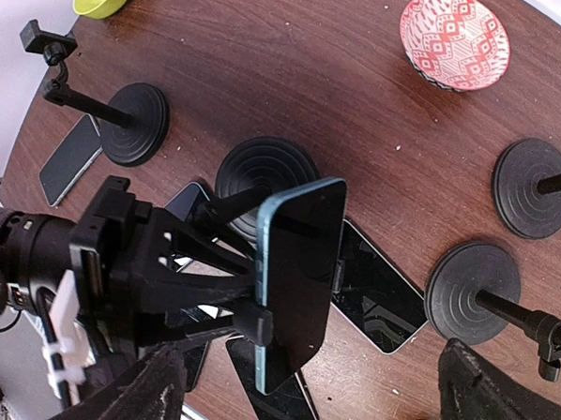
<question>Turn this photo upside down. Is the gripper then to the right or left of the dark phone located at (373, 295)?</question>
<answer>right</answer>
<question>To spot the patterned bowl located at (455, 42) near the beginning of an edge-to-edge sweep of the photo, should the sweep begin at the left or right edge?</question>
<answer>right</answer>
